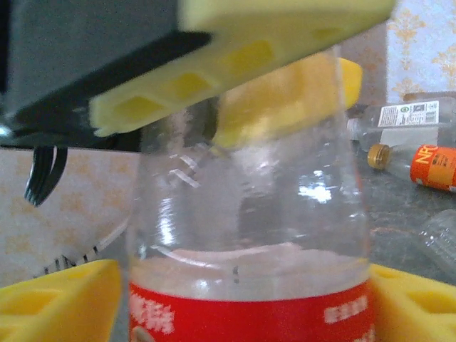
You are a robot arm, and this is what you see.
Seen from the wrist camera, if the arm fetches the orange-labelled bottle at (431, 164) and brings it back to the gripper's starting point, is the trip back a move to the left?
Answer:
yes
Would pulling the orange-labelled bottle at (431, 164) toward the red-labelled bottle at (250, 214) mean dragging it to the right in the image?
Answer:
no
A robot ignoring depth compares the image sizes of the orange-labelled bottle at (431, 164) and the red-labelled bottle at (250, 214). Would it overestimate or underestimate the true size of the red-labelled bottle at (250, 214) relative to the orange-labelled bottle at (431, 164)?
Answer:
overestimate
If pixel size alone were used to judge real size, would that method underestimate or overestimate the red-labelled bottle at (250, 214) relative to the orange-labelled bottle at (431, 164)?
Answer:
overestimate
